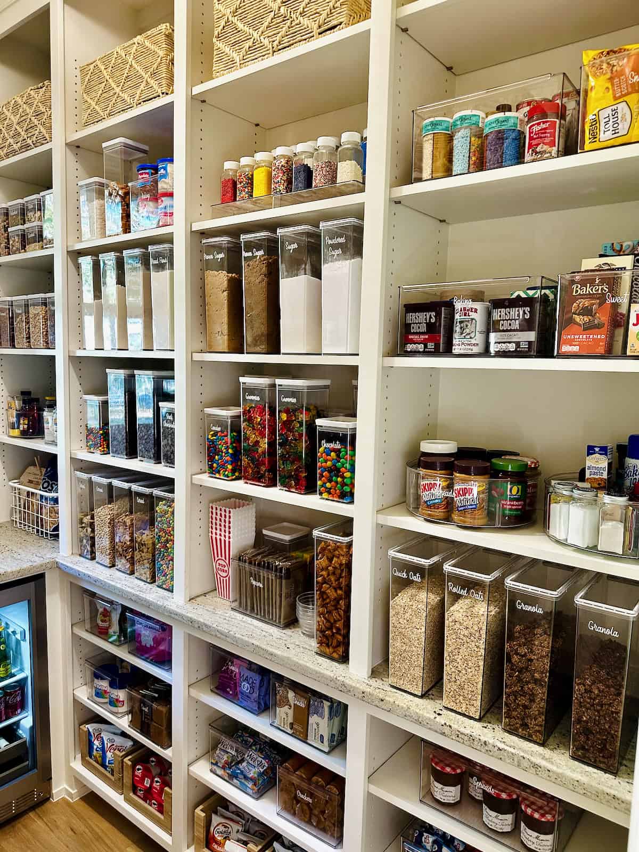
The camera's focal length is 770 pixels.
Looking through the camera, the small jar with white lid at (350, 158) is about 1.54 m away.
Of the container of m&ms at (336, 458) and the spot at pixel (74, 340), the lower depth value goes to the container of m&ms at (336, 458).
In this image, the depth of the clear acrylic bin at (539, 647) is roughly 1.33 m.
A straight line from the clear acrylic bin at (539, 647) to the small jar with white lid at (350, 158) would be 0.99 m long.
